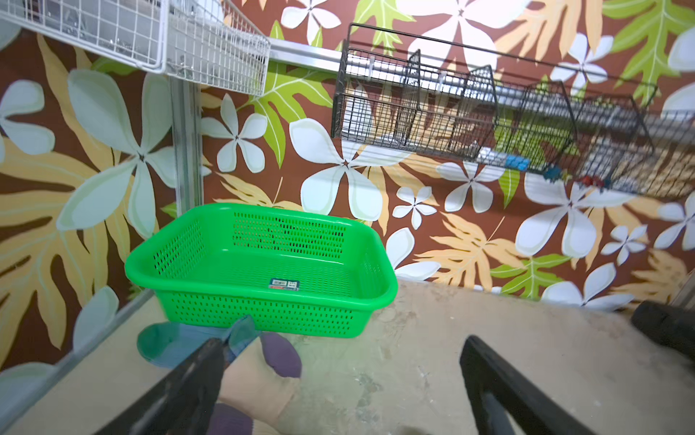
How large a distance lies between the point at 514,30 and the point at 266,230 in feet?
1.94

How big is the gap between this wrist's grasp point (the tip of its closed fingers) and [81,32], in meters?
0.28

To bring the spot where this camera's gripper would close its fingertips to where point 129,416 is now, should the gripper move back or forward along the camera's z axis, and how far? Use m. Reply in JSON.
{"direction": "back", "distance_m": 0.036}

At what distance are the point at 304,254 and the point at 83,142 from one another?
0.39m

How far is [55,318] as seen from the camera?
1.002 feet

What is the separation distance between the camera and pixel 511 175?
1.698 feet

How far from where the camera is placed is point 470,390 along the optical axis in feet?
0.29

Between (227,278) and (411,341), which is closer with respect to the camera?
(411,341)

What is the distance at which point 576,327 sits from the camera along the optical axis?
50.5cm

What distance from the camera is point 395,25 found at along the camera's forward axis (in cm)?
42.7

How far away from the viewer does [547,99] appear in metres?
0.44

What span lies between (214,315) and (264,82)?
35.9cm

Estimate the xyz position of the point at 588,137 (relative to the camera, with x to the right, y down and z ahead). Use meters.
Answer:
(0.484, -0.142, 0.483)

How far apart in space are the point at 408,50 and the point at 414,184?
0.24 meters

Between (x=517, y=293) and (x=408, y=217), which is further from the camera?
(x=517, y=293)

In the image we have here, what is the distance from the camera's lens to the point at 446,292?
535 mm

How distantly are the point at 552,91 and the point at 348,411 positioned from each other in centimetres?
58.7

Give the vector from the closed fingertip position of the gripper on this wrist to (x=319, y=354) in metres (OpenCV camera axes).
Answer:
(-0.037, 0.139, 0.256)

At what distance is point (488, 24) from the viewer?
0.42 metres

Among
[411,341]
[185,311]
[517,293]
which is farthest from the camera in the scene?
[517,293]

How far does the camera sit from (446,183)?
1.727 ft

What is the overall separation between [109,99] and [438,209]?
23.12 inches

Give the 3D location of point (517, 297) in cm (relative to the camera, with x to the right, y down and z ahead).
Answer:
(43.5, 19.7, 61.4)

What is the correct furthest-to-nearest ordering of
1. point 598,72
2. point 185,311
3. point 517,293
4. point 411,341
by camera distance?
point 517,293 > point 598,72 > point 411,341 > point 185,311

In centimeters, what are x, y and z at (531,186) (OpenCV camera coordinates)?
(40.2, -5.5, 52.5)

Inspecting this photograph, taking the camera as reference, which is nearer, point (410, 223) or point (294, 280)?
point (294, 280)

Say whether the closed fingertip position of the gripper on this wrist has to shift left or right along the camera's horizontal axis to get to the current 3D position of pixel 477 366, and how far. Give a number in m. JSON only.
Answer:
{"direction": "right", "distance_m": 0.046}
